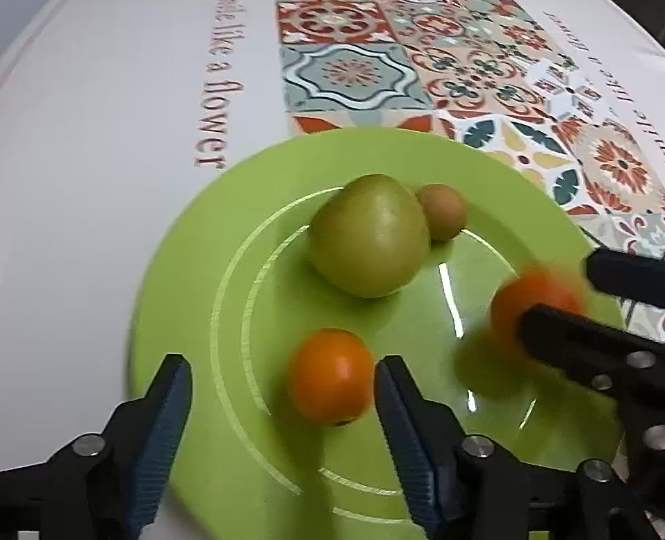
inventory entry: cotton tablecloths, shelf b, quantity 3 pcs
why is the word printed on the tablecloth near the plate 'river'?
it isn't, it says 'flower'
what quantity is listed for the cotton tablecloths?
3 pcs
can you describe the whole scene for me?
a green plate sits on a white surface with a colorful tile pattern and some printed lettering. on and over the plate are a yellow-green fruit, a little brown ball and two orange round things, one of them blurry. black gripper fingers come in from the bottom and the right side.
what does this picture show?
a plate with some round fruit-like items on it, with black gripper fingers reaching in over it.
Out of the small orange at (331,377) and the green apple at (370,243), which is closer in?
the small orange
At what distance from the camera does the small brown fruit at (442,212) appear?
~0.190 m
